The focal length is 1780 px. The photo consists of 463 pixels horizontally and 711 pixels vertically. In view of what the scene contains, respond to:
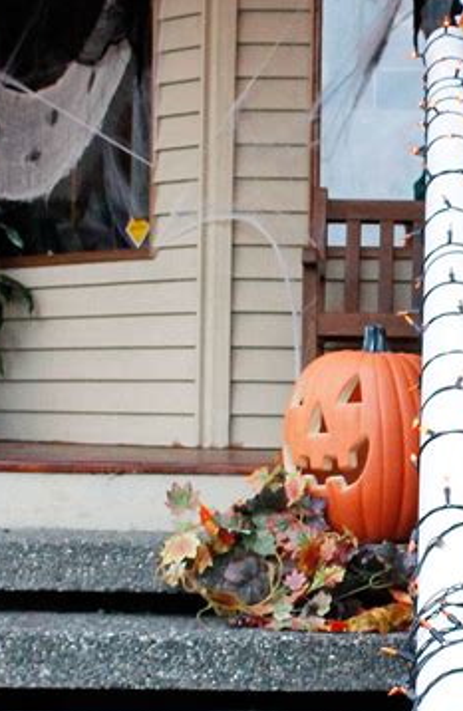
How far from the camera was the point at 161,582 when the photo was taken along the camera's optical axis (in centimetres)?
408

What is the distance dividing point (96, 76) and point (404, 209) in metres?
1.53

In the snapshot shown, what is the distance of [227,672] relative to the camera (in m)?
3.70

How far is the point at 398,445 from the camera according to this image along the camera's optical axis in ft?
13.8

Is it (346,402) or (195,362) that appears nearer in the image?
(346,402)

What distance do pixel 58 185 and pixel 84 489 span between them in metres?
2.95

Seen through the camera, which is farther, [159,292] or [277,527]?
[159,292]

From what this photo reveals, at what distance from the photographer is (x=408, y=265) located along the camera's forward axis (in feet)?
22.4

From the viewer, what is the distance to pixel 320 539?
13.1 feet

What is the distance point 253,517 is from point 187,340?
9.81 feet

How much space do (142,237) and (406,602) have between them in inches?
140

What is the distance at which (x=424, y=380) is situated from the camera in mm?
3604

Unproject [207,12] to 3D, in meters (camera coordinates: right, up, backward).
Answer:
(-0.09, 1.33, -7.00)

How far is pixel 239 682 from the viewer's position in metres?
3.69

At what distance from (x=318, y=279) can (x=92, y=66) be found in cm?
153

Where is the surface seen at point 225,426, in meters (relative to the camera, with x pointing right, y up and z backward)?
(-0.02, -0.28, -6.96)

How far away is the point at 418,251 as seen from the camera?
6.32 m

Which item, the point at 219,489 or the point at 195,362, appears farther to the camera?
the point at 195,362

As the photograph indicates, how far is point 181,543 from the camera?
13.1 ft

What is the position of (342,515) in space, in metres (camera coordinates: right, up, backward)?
(0.26, -0.38, -4.21)

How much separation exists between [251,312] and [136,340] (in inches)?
20.5
